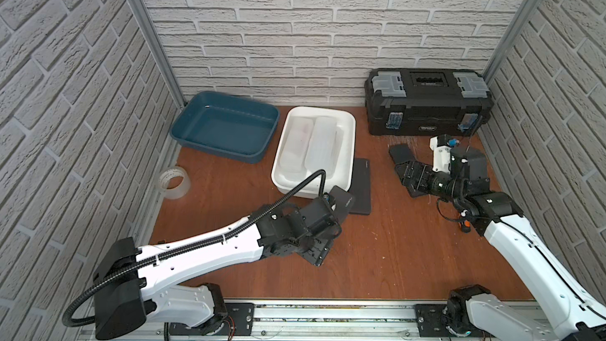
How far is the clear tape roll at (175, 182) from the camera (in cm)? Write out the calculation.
Edges: (175, 165), (175, 200)
Physical size ≈ 11.0 cm
Size in the image = 200 − 165 = 35 px
Focal length ≈ 300 px
Depth = focal length × physical size / size in the image = 300 × 11.0 / 35 = 94.3 cm
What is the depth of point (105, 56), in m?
0.805
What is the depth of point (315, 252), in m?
0.662
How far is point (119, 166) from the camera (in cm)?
87.9
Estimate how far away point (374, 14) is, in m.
0.983
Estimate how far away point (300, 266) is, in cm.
84.1
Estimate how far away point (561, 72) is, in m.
0.819
